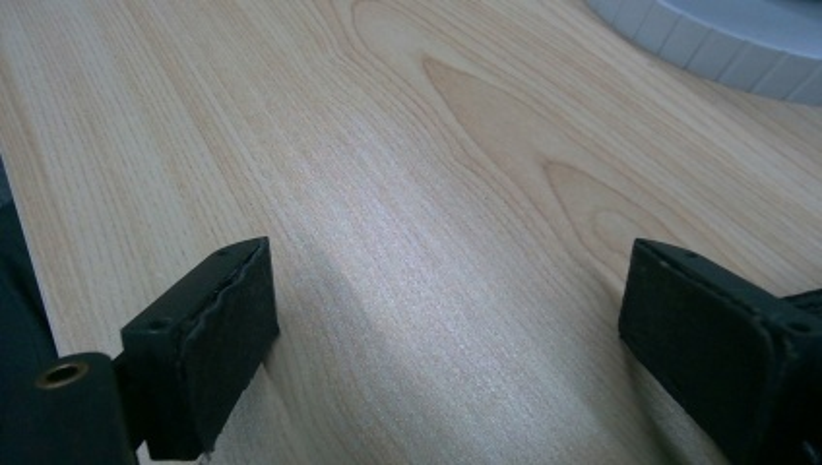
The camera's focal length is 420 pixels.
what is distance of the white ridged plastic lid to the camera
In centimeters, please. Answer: 12.7 centimetres
